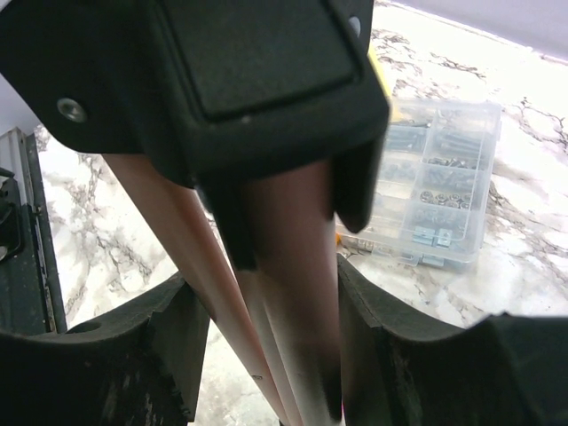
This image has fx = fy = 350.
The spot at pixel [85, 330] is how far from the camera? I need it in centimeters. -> 7.2 cm
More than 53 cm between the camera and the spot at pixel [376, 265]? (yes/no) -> No
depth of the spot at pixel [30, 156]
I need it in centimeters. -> 67.5 cm
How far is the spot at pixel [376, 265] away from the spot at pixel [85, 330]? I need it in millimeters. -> 317 mm
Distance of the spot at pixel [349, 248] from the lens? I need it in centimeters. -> 37.7 cm
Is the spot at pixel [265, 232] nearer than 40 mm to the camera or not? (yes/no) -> No
